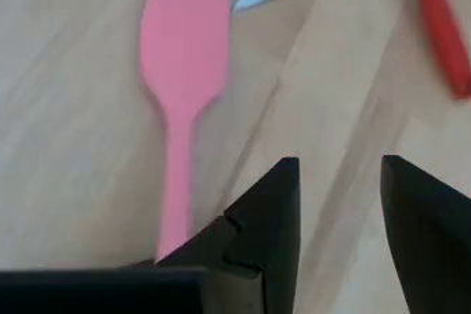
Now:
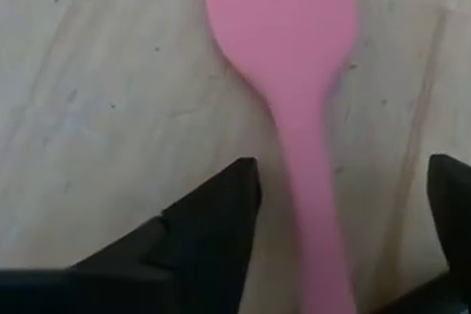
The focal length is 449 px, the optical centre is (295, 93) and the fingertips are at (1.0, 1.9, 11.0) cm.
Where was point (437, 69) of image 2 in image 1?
[268, 113]
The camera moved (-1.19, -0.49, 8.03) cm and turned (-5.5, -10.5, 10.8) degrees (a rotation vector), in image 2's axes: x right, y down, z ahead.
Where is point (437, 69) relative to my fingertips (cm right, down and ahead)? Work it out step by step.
Same point in image 1: (268, 113)
Lens distortion: small
Without the rotation = (268, 113) rotated by (5.5, 10.5, -10.8) degrees = (350, 67)
Shift in x = 350 - 437 = -87 px
Pixels from centre = 350 - 295 = 55 px
Depth = (focal length · move right - pixels from centre · move ahead) / shift = (449 · (-1.19) - 55 · 8.03) / (-87) = (-534.31 - 441.65) / (-87) = -975.96 / (-87) = 11.2 cm
Right of the camera = (x - centre x) · depth / focal length = (437 - 295) · 11.2 / 449 = 3.5 cm
Down from the camera = (y - centre y) · depth / focal length = (69 - 93) · 11.2 / 449 = -0.6 cm
Offset = (right, down, depth) - fingertips = (3.5, -0.6, 11.2) - (1.0, 1.9, 11.0) = (2.5, -2.5, 0.2) cm
Between the fingers? no
